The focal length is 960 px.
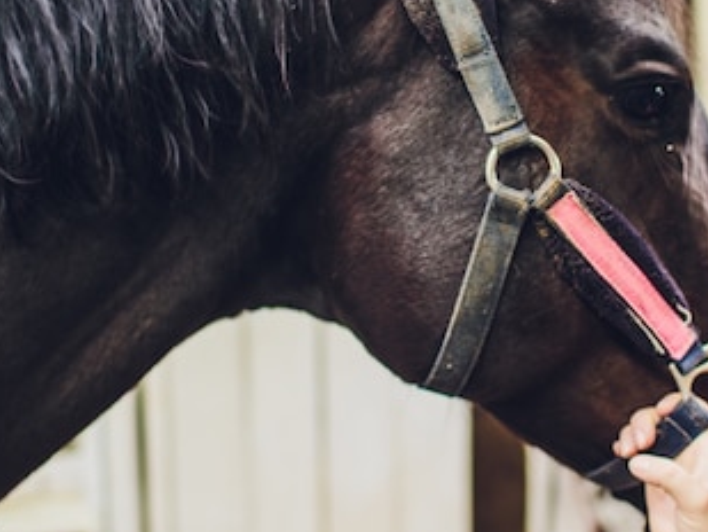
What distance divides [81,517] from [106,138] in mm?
1792

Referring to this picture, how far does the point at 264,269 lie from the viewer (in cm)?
90

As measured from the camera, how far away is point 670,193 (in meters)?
0.90

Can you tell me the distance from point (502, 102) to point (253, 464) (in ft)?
6.19

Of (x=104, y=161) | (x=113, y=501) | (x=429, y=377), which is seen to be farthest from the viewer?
(x=113, y=501)

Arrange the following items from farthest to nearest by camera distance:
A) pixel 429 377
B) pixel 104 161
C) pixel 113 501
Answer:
1. pixel 113 501
2. pixel 429 377
3. pixel 104 161

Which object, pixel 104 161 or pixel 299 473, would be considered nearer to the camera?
pixel 104 161

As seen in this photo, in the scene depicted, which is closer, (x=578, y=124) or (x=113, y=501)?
(x=578, y=124)

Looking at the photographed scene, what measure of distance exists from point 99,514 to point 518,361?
1.75 metres

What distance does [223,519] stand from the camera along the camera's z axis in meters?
2.56

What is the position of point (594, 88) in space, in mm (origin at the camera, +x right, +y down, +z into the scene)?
(217, -160, 851)

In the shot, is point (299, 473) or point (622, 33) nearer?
point (622, 33)

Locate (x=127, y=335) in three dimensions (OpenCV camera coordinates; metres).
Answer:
(-0.19, 0.06, 0.84)

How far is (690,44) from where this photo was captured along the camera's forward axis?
41.3 inches

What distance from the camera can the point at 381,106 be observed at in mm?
825

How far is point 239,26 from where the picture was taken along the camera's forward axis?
0.77 metres

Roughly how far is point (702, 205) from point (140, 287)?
534mm

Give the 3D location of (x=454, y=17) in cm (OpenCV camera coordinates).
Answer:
(8, -21, 79)

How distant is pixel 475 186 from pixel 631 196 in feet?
0.54

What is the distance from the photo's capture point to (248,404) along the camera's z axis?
251 centimetres

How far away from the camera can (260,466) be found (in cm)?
255

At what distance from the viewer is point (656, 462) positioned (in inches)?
31.1

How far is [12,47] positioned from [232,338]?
1.77 metres
